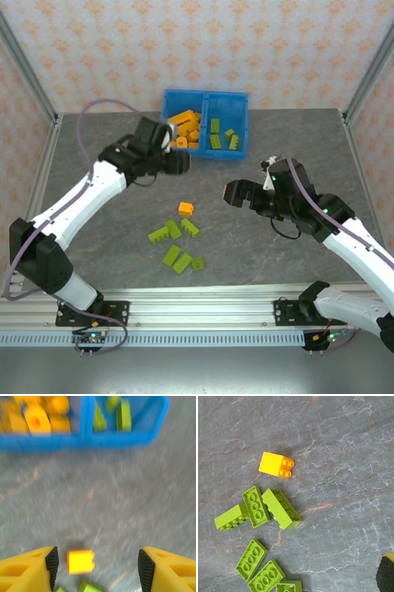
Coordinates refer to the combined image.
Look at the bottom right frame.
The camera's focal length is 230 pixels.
How far ahead along the tool axis is the orange brick at 276,464 from the TCP?
(A) 543 mm
(B) 1175 mm
(C) 251 mm
(D) 116 mm

C

how far is the green bricks at 257,505 in front of gripper along the direction its pointing
(A) 412 mm
(B) 256 mm

B

to reach the orange brick at 276,464 do the jaws go right?
(A) Yes
(B) No

A

